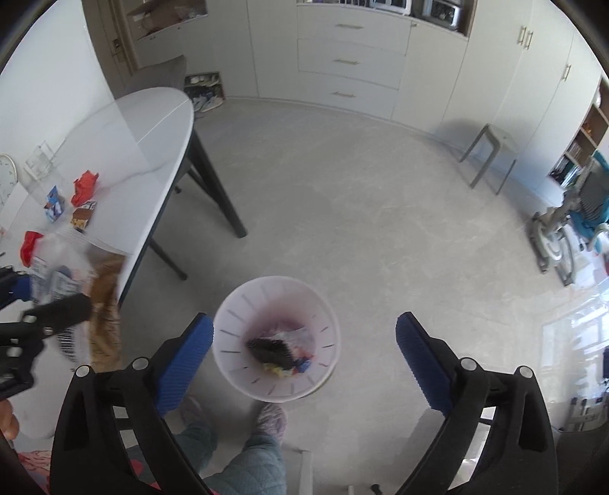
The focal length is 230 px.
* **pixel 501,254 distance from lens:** 1.084 m.
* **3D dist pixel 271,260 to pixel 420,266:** 0.724 m.
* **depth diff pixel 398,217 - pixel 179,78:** 0.648 m.
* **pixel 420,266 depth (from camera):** 1.061 m.
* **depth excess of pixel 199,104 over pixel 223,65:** 0.305 m.
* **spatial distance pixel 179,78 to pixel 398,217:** 1.210 m.
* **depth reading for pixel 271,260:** 1.089 m.
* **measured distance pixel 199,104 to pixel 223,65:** 0.495 m.
